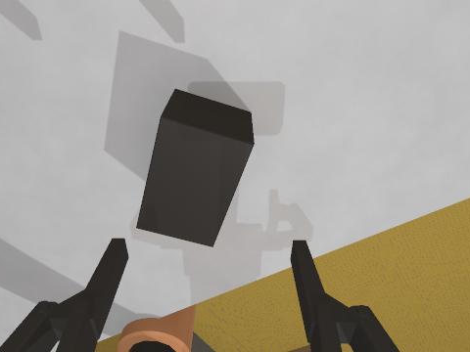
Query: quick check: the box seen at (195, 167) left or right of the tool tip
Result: Left, judging by the image.
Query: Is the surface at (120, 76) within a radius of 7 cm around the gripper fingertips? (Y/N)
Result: N
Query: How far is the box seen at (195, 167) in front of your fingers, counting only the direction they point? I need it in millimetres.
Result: 64 mm.
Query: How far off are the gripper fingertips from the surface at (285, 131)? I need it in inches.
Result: About 5.2 in.
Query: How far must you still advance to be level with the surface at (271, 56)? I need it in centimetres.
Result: Still 12.1 cm.
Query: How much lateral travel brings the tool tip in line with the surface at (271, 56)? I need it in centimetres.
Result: Looks like 4.0 cm right.
